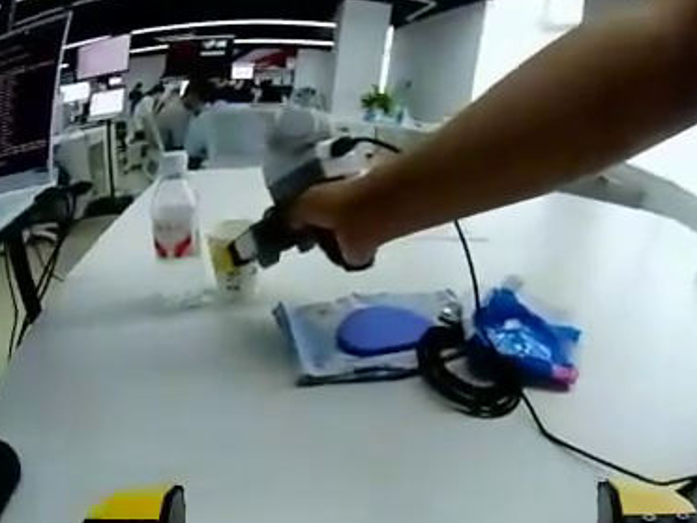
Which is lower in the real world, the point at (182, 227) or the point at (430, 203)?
The point at (182, 227) is lower.

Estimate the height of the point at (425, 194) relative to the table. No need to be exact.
It's 18 cm up.

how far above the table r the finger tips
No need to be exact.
The tips are 13 cm up.

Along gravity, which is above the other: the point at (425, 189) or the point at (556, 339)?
The point at (425, 189) is higher.

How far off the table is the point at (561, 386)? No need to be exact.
Its height is 0 cm.

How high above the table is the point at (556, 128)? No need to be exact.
It's 24 cm up.

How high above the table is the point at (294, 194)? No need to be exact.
Its height is 15 cm.

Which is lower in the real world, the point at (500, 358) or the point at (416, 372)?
The point at (416, 372) is lower.

